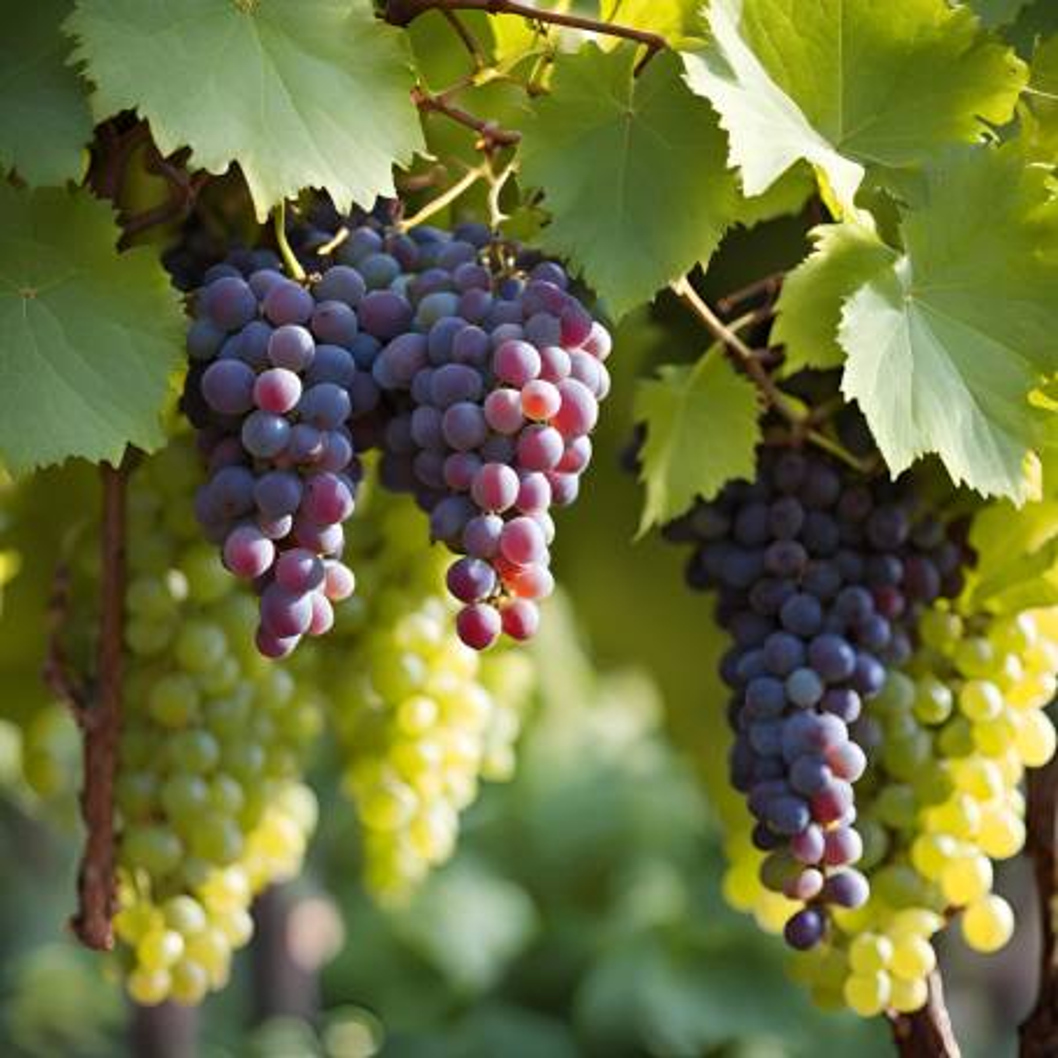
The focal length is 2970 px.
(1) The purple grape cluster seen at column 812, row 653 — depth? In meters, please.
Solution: 1.16
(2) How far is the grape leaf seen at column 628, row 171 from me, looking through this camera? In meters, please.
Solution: 1.07
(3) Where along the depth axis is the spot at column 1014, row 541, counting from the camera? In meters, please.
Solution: 1.19
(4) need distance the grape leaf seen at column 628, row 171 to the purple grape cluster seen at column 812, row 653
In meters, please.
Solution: 0.21
